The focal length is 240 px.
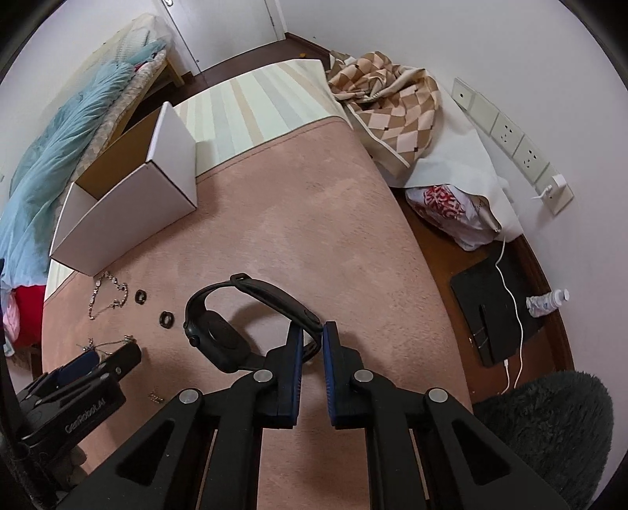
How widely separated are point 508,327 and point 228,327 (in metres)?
0.65

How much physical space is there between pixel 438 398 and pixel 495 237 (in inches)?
22.99

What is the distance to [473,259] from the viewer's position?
1.804 feet

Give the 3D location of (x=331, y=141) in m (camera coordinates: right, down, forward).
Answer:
(0.018, -0.114, 0.200)

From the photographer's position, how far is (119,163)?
21.0 centimetres

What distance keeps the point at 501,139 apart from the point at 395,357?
2.083ft

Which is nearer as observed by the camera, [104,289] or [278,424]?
[278,424]

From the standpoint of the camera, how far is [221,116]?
25.8cm

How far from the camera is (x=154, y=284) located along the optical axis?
0.18 metres

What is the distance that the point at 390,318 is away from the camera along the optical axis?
0.14m

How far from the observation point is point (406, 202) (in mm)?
655

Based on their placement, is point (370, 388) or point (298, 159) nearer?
point (370, 388)

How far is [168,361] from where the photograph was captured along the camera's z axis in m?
0.15

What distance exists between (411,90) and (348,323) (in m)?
0.68

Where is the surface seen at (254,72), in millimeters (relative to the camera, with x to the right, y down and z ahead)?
(-97, -330, 306)

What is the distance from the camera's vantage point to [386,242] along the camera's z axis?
0.514ft

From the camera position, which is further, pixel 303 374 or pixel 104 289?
pixel 104 289

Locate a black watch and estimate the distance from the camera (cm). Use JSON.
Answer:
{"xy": [220, 334], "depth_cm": 12.2}
